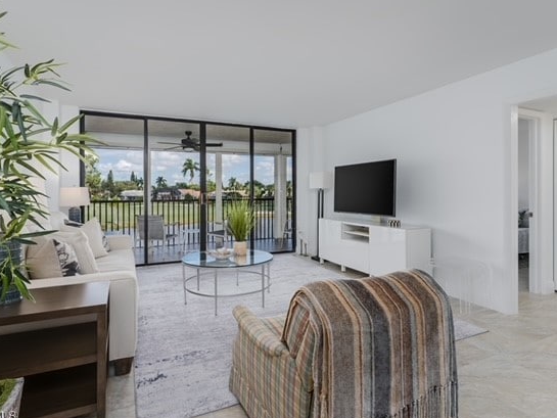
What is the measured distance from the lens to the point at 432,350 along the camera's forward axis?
4.38 ft

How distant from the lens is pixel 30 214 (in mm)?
1101

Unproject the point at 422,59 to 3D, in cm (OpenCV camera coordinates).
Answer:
(131, -136, 310)

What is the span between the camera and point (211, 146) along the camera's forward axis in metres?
5.76

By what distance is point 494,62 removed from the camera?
10.5 feet

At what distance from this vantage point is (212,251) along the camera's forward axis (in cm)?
369

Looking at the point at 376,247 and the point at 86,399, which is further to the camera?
the point at 376,247

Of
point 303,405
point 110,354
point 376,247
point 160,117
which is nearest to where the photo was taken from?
point 303,405

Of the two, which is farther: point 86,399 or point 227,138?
point 227,138

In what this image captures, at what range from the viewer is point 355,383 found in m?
1.17

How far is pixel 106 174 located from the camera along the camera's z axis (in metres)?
5.16

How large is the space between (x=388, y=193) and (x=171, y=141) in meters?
3.54

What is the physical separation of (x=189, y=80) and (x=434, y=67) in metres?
2.49

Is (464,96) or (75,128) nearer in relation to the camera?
(464,96)

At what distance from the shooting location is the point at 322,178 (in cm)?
558

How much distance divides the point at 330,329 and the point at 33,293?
1667 mm

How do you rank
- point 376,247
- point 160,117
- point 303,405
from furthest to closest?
point 160,117
point 376,247
point 303,405

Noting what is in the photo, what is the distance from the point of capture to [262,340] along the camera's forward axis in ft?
4.72

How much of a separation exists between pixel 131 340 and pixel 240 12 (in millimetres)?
2283

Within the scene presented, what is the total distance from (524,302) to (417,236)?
1259 millimetres

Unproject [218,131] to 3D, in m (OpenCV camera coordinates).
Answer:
(-1.07, -1.37, 5.97)

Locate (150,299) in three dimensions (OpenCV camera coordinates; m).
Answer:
(-1.37, 0.97, 3.60)

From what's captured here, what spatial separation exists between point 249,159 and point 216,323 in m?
3.55
